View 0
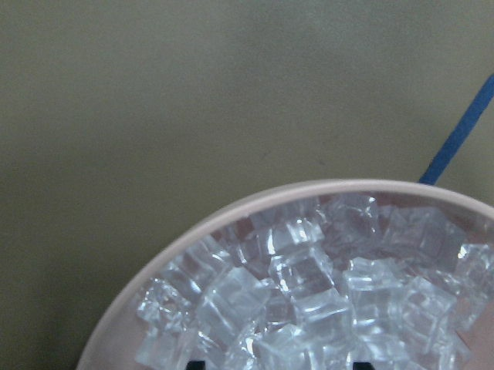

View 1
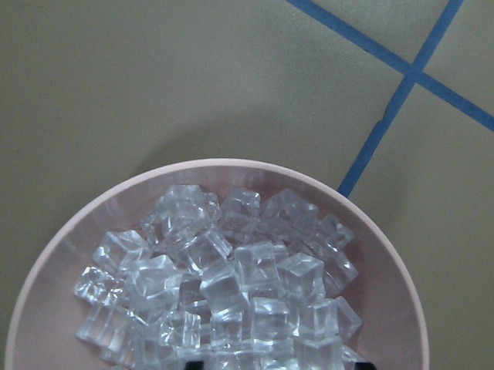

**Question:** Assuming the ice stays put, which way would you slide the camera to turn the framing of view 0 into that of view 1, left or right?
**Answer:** right

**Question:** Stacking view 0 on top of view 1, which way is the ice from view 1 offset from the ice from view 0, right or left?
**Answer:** left

